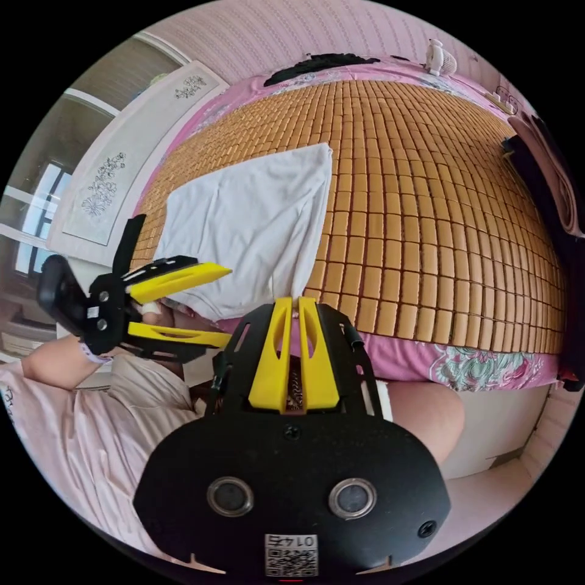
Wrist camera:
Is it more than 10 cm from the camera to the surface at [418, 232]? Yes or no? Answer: Yes
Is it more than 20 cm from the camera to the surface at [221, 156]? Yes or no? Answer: Yes
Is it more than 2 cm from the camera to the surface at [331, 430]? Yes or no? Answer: Yes
